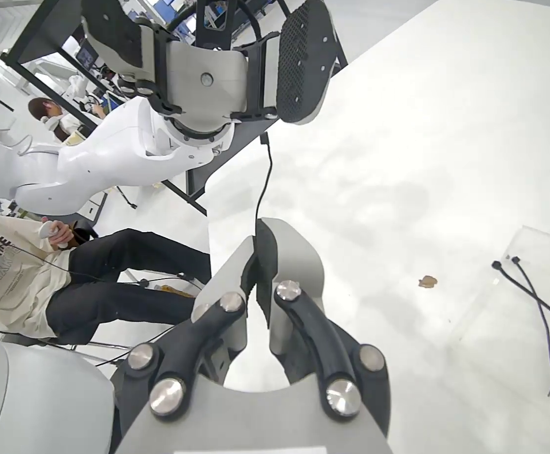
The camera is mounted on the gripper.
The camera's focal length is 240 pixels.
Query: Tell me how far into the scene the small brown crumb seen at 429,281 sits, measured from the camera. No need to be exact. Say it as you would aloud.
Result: twenty-one centimetres
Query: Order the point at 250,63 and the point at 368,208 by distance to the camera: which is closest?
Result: the point at 250,63
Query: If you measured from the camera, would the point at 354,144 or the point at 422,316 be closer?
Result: the point at 422,316
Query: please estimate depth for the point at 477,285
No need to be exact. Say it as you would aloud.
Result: nineteen centimetres
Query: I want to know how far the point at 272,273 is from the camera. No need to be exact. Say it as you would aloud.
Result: ten centimetres
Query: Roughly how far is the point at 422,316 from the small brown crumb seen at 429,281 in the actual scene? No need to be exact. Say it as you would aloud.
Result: three centimetres
